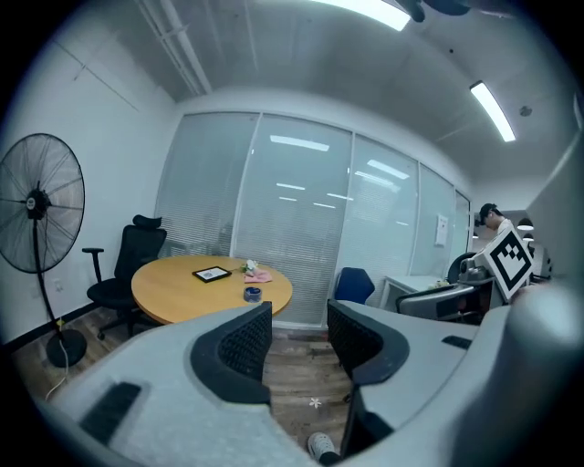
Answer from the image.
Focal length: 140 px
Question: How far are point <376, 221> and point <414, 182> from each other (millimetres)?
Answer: 878 mm

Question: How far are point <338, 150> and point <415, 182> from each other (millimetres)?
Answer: 1154 mm

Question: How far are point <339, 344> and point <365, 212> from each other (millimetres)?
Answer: 1520 mm

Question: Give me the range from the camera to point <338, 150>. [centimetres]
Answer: 133.6 cm

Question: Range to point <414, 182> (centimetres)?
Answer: 142.7 cm

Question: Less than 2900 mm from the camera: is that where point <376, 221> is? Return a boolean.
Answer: True

